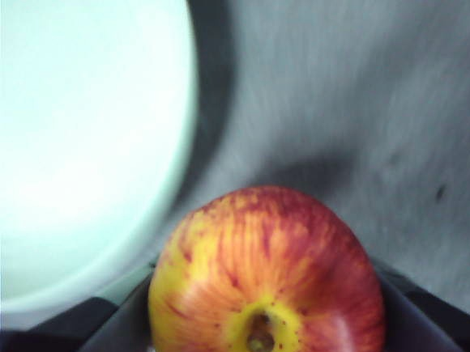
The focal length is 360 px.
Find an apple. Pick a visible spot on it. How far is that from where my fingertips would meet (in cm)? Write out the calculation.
Where the fingertips would meet: at (265, 263), depth ~ 13.4 cm
Apple: at (262, 275), depth ~ 8.6 cm
Forward = object depth - fingertip depth = 8.6 - 13.4 = -4.8 cm
Right of the fingertips ~ -0.1 cm
Down from the fingertips ~ -0.6 cm
Total distance = sqrt(forward**2 + right**2 + down**2) = sqrt((-4.8)**2 + (-0.1)**2 + (-0.6)**2) = 4.8 cm
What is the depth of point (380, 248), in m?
0.168
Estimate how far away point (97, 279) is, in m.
0.164
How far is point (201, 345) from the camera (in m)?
0.090
